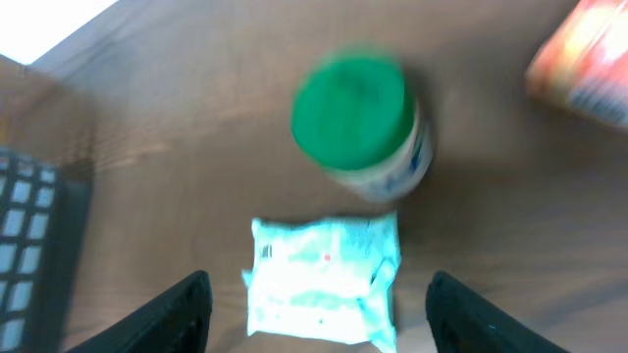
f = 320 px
Is the pale green packet positioned less than 9 cm from the arm's fingertips?
No.

